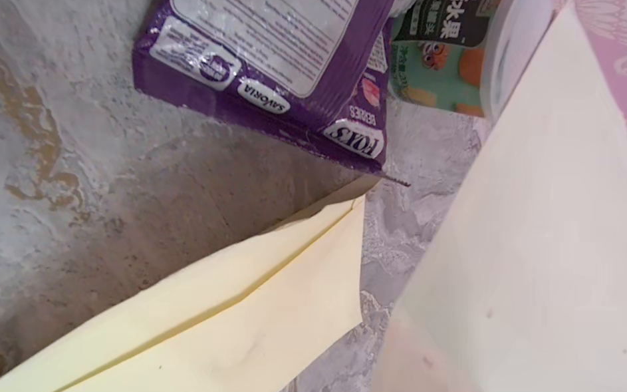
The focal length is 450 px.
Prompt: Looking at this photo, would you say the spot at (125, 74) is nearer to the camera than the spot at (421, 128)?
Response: Yep.

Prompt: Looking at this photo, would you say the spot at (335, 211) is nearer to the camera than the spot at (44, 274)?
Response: Nope.

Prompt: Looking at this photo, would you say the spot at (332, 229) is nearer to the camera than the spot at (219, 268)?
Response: Nope.

